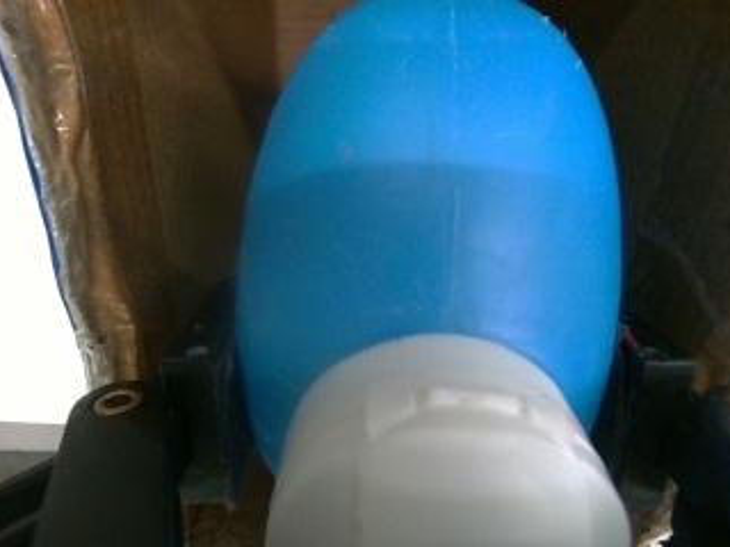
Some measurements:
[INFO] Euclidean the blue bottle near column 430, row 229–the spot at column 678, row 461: 5 centimeters
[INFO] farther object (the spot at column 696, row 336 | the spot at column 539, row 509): the spot at column 696, row 336
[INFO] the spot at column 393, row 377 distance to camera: 6 centimeters
